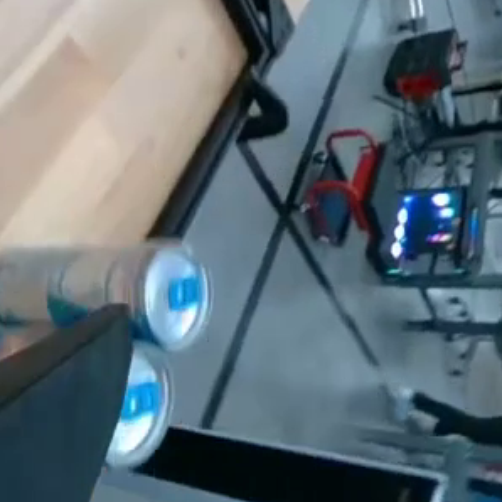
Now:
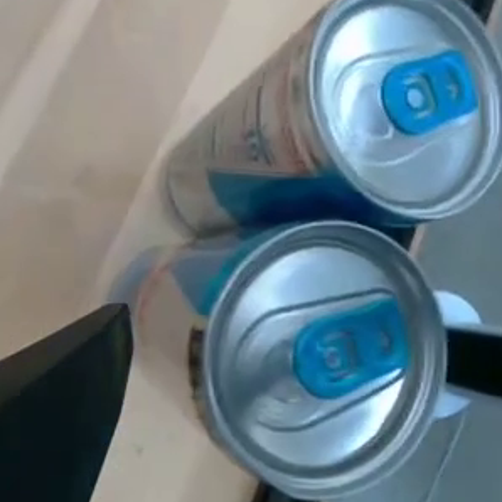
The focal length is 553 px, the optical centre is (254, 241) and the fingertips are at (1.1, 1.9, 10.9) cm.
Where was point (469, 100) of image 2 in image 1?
[198, 295]
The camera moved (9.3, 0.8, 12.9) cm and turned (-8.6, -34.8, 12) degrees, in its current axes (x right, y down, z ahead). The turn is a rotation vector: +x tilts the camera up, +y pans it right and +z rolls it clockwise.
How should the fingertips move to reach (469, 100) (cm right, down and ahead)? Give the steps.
Same point in image 1: (198, 295)
Lens distortion: small
Without the rotation = (198, 295) rotated by (8.6, 34.8, -12) degrees = (564, 184)
Disparity in x = 564 - 469 = 95 px
Pixels from centre = 564 - 254 = 310 px
Depth = (focal length · move right - pixels from centre · move ahead) / disparity = (553 · 9.3 - 310 · 12.9) / 95 = (5142.9 - 3999) / 95 = 1143.9 / 95 = 12.0 cm
Right of the camera = (x - centre x) · depth / focal length = (469 - 254) · 12.0 / 553 = 4.7 cm
Down from the camera = (y - centre y) · depth / focal length = (100 - 241) · 12.0 / 553 = -3.1 cm
From the fingertips = (right, down, depth) - fingertips = (4.7, -3.1, 12.0) - (1.1, 1.9, 10.9) = (3.6, -5.0, 1.1) cm
Would the fingertips close on that exact spot? no
